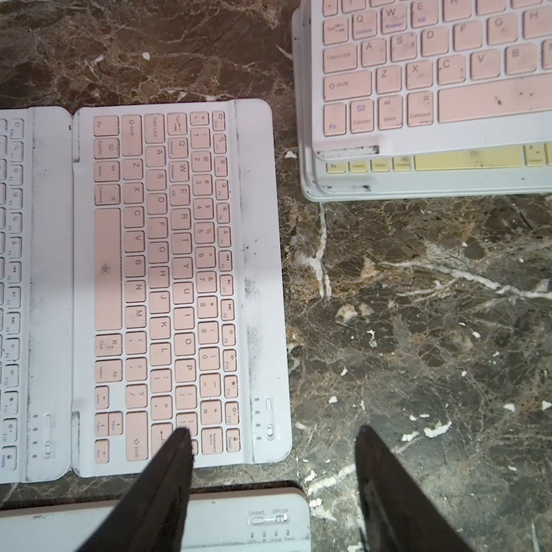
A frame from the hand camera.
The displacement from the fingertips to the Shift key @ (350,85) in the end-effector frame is 5 cm right, 10 cm up and 16 cm forward.
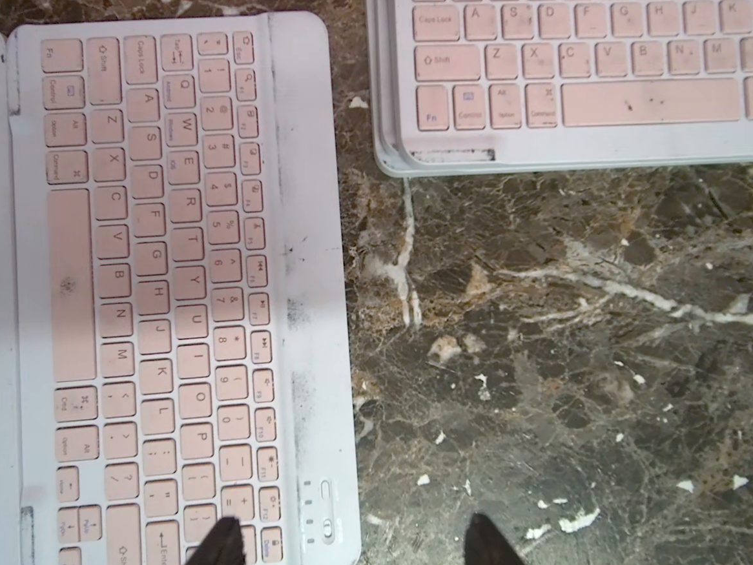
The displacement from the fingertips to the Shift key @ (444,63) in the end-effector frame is 4 cm right, 9 cm up and 17 cm forward.
